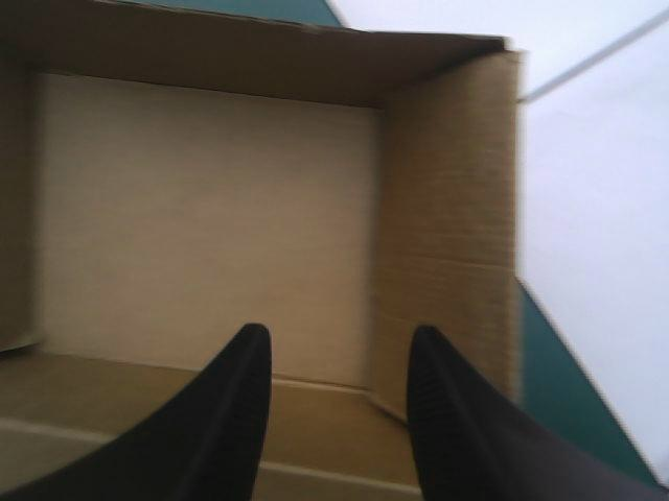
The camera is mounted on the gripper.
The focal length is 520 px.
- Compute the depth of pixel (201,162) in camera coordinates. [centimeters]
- 32.8 cm
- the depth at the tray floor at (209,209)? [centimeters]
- 32.6 cm
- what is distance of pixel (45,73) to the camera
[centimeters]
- 33.1 cm
